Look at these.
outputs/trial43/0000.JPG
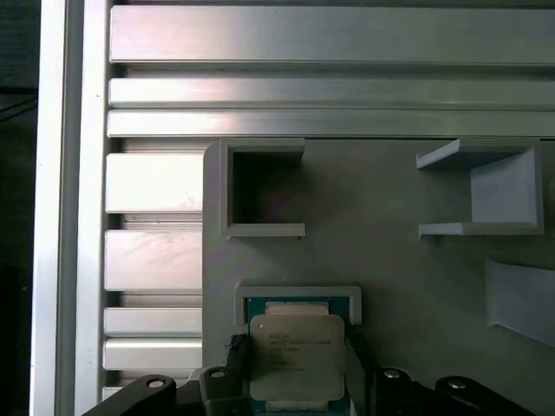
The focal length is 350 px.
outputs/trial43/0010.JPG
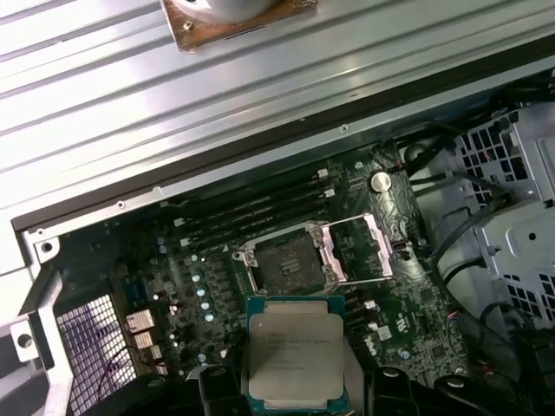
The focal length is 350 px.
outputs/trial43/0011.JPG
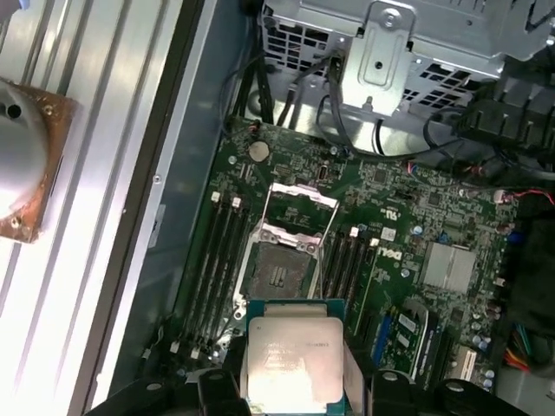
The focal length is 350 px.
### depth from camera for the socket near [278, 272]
33.6 cm

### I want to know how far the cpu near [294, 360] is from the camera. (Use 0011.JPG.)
14.9 cm

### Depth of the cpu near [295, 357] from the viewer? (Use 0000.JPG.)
15.0 cm

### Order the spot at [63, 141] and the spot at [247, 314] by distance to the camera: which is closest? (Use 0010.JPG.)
The spot at [247, 314]

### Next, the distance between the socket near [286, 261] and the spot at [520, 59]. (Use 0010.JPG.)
24.1 cm

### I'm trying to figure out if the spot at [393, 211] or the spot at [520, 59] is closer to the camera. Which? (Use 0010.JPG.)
The spot at [520, 59]

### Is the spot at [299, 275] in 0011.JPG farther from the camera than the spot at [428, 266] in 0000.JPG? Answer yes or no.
Yes

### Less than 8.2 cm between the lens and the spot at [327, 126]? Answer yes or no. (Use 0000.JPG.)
No

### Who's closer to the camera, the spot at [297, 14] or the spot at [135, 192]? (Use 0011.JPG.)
The spot at [135, 192]

